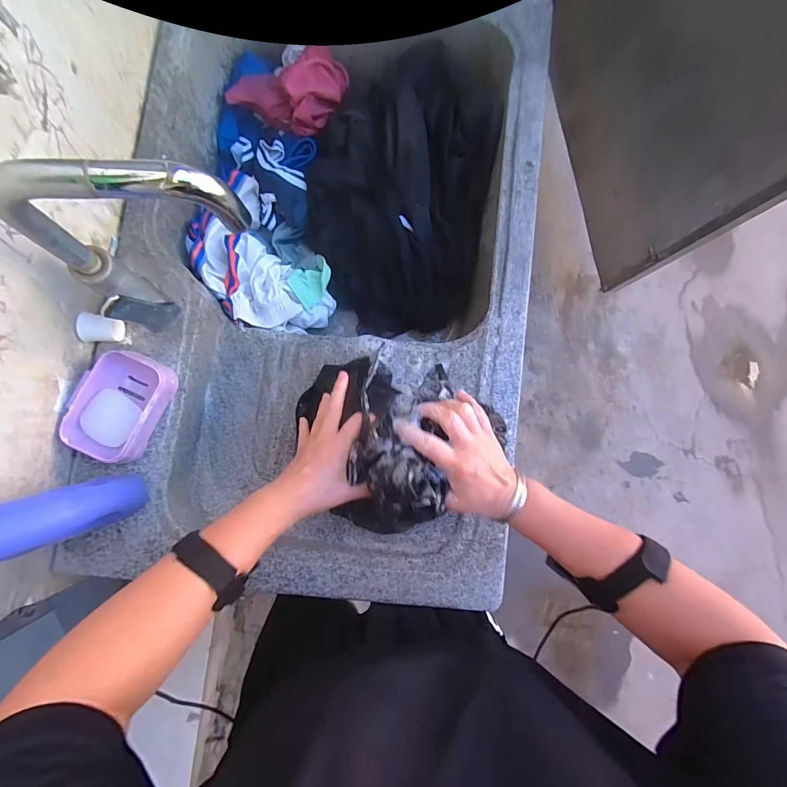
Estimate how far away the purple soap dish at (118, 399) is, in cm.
46.0
